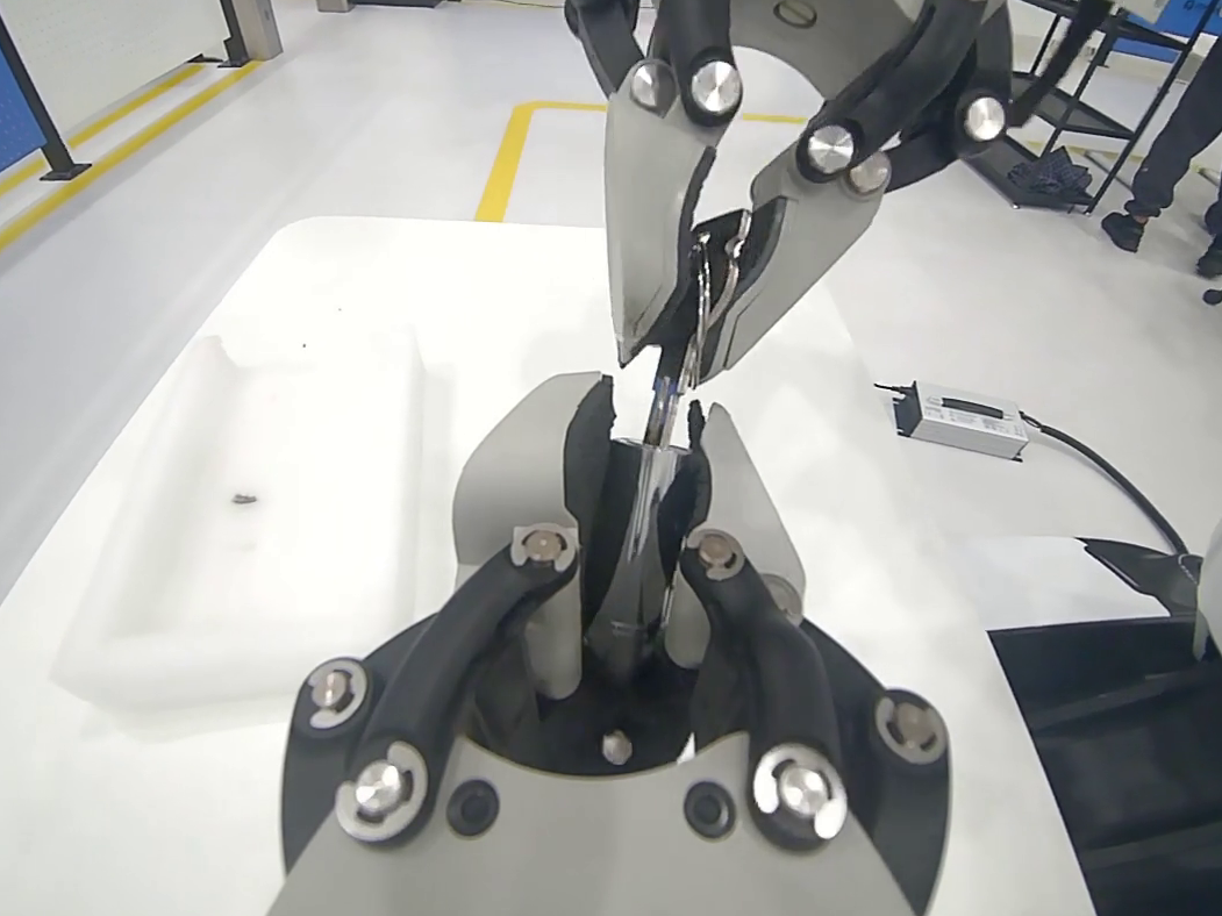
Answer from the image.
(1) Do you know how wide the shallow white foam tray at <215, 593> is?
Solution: 0.17 metres.
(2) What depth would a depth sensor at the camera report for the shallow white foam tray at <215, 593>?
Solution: 0.31 metres.
